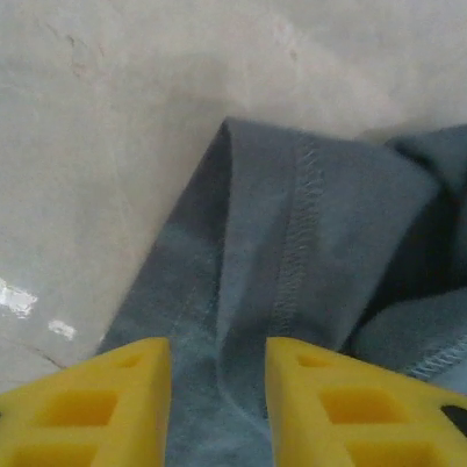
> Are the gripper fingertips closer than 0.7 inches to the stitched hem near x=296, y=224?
No.
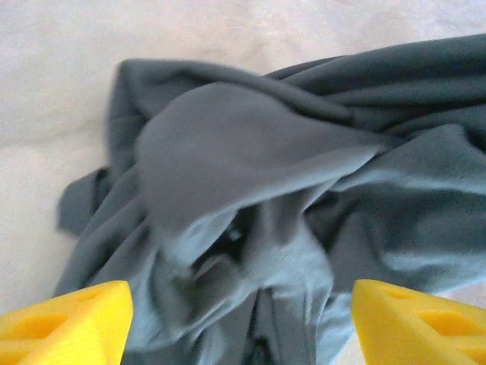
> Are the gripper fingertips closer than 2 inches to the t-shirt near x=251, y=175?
No.
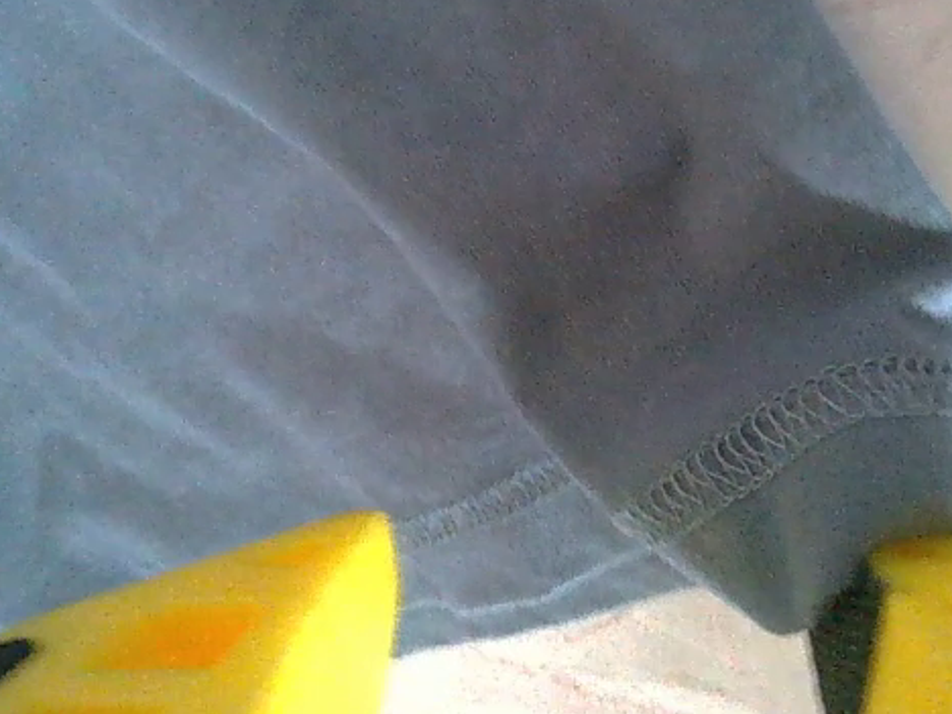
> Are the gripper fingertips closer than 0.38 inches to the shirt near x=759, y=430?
No.
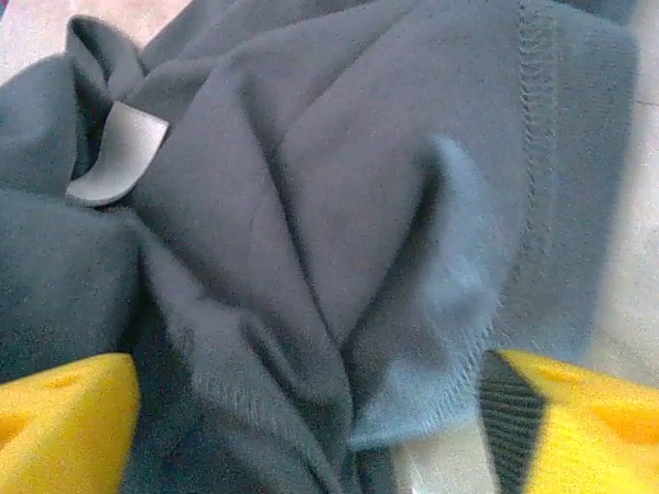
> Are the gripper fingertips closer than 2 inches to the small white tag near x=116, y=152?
No.
